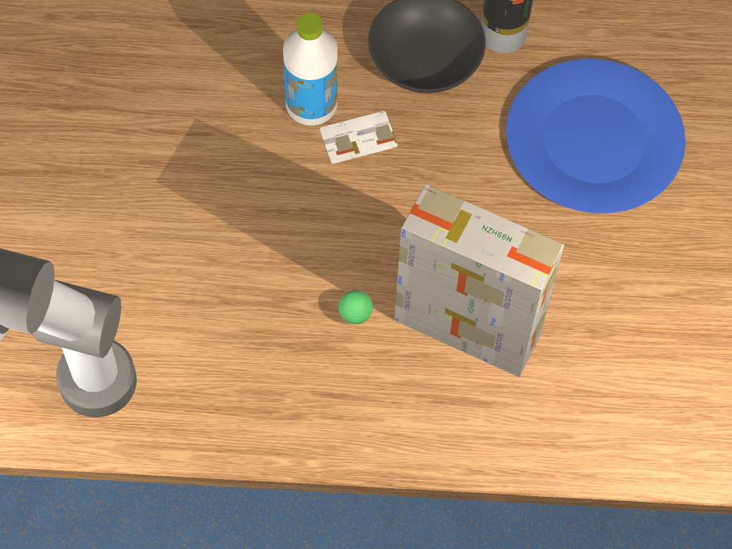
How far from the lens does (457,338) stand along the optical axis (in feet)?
6.503

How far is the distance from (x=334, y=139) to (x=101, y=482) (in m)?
0.989

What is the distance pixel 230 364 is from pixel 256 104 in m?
0.354

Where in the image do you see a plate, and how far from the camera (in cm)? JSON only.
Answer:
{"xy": [595, 136], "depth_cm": 213.4}

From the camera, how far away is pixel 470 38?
217.8 centimetres

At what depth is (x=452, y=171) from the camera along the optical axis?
2.113 meters

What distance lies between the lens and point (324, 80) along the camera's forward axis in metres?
2.055

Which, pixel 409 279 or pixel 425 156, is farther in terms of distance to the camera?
pixel 425 156

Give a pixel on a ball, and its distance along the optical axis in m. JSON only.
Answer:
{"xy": [355, 307], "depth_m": 1.988}

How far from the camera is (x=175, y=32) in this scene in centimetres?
219.6

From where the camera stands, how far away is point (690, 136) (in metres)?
2.140

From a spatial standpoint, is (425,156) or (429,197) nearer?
(429,197)

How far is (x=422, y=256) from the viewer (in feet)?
6.054

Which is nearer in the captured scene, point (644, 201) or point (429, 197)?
point (429, 197)

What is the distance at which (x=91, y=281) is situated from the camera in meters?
2.040

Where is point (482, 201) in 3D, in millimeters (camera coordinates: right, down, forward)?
(142, -89, 2095)

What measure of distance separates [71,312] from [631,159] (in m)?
0.771

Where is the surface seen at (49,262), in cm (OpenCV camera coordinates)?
(-28.3, -1.1, 154.0)

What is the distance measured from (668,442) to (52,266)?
77.6cm
